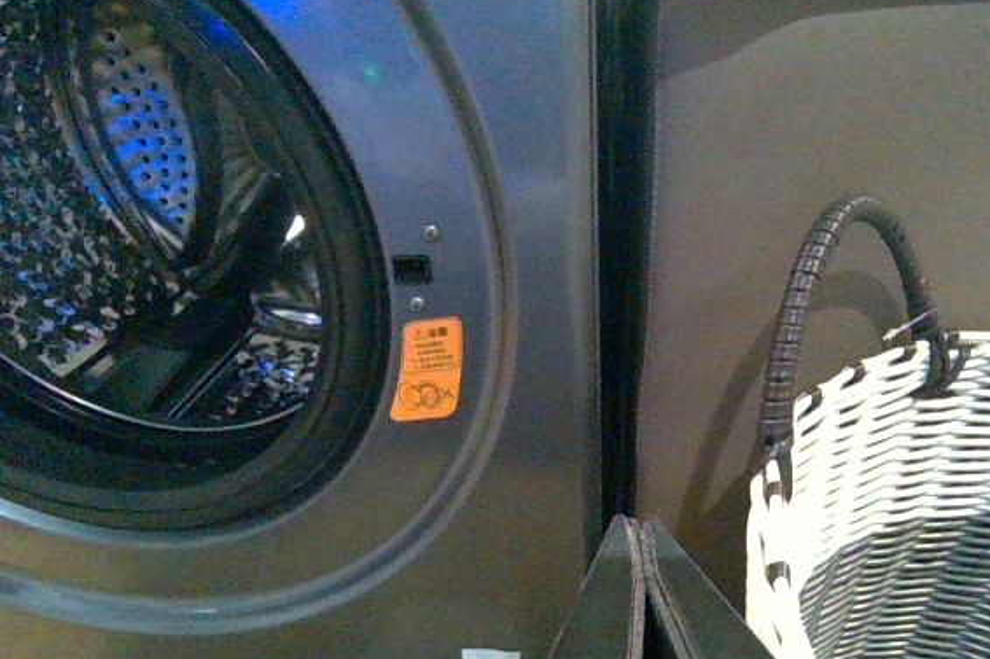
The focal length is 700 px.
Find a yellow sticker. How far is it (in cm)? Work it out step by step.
Location: (429, 371)
Edge pixels: (400, 365), (463, 374)
Size in the image = √((463 - 400)² + (374 - 365)²) = 64 px
Actual size ≈ 3.2 cm
Depth = focal length × actual size / size in the image = 700 × 3.2 / 64 = 35.0 cm
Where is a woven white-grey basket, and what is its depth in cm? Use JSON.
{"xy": [978, 528], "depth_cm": 39.3}
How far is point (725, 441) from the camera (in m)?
0.40
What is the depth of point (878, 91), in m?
0.29
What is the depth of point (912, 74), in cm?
28.9
